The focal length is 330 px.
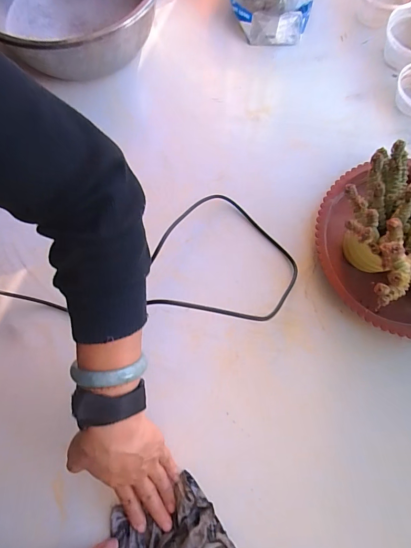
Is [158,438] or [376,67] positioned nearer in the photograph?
[158,438]

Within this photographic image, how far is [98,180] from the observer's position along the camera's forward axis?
230mm

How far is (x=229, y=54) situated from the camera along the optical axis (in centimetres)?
53.3

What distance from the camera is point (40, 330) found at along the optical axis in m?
0.439

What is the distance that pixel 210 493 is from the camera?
0.389 metres

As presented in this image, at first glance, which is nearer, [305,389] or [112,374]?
[112,374]

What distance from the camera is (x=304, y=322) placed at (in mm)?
442

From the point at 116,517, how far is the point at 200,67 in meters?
0.617

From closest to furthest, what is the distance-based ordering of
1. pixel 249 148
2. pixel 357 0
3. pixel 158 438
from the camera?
pixel 158 438 < pixel 249 148 < pixel 357 0

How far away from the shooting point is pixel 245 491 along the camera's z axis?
15.49 inches

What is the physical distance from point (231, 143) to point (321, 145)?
13.2cm

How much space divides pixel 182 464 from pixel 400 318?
0.335 metres

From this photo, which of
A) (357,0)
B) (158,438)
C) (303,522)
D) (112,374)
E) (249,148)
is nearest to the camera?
(112,374)

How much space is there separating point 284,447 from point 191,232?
0.299m

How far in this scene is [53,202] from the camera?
0.715 feet

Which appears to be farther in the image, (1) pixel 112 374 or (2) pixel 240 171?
(2) pixel 240 171

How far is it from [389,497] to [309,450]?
0.339 ft

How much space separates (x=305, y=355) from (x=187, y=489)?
0.207m

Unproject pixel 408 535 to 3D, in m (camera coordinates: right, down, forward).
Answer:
(0.232, 0.299, 0.389)

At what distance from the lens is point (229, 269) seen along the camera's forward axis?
1.525ft

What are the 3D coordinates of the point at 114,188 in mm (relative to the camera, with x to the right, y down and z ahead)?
(-65, -61, 239)

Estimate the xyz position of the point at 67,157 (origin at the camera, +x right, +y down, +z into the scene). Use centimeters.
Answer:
(-8.9, -7.6, 21.7)

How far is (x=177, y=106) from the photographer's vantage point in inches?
19.90
